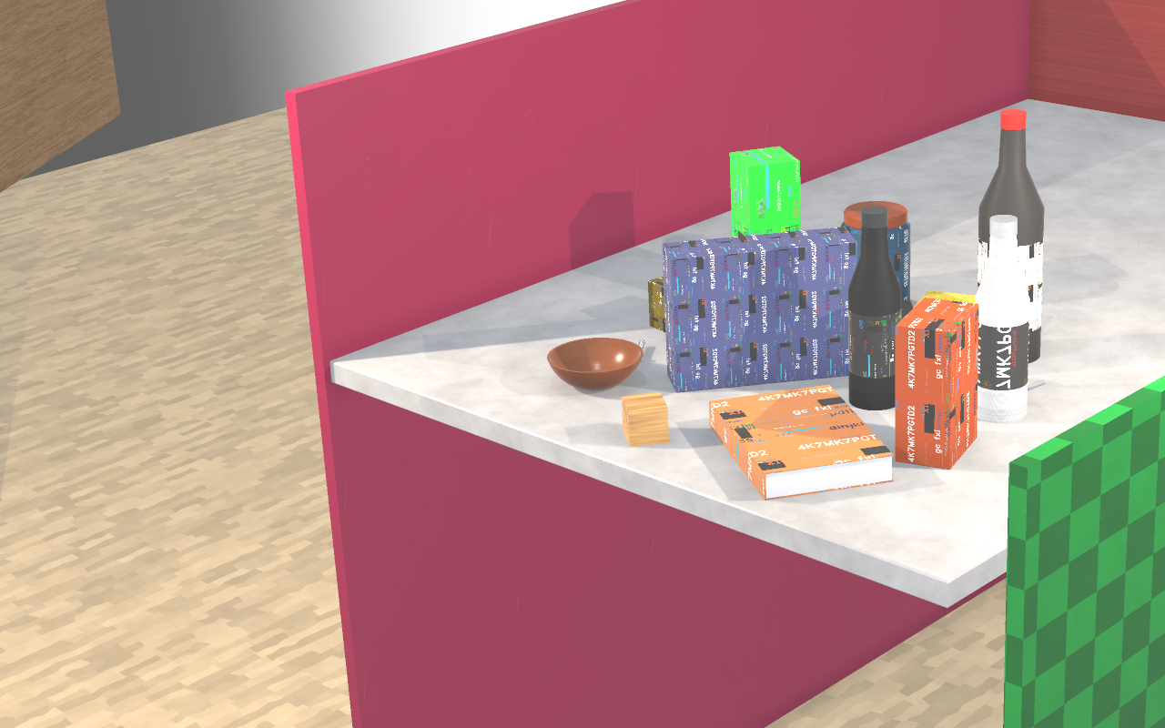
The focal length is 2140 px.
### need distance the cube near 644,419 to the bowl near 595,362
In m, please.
About 0.24 metres.

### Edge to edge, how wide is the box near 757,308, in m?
About 0.22 metres.

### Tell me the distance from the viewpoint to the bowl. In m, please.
About 2.61 metres.

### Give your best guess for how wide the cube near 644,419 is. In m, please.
About 0.05 metres.

